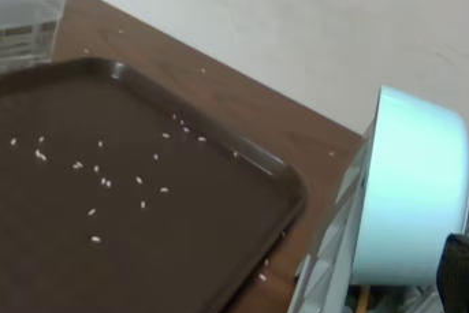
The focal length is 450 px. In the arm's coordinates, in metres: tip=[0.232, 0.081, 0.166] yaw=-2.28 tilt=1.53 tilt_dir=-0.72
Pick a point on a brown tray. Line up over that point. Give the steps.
Brown tray: at (122, 297)
Where the gripper would land: below the image
Offset right in the image ~ -0.012 m
Offset up in the image ~ 0.129 m
Image right, in the arm's axes = (cos(yaw), sin(yaw)) = (cos(-2.28), sin(-2.28)) = (-0.651, -0.759)
Image up, in the arm's axes = (-sin(yaw), cos(yaw)) = (0.759, -0.651)
Move = offset right * image right + offset up * image up = -0.012 * (-0.651, -0.759) + 0.129 * (0.759, -0.651) = (0.106, -0.075) m
New position = tip + move = (0.232, 0.081) + (0.106, -0.075) = (0.338, 0.006) m
Length of the move = sqrt(0.106**2 + (-0.075)**2) = 0.130 m
Already lined up (within 0.02 m)? 0.130 >= 0.02, so no
